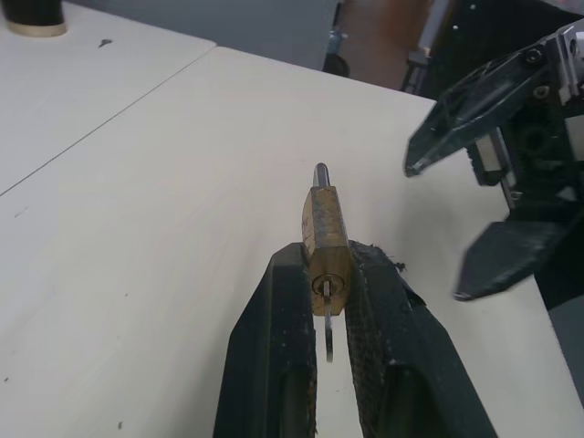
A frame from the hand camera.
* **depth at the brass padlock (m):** 0.09
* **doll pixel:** Not in this picture
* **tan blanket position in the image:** Not in this picture
